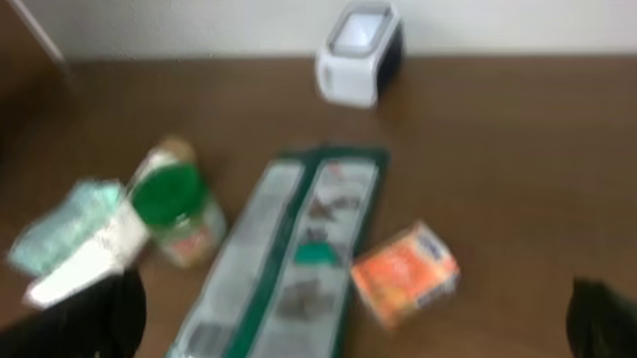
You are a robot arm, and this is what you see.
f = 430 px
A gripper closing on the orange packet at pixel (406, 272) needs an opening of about 5.5 centimetres.
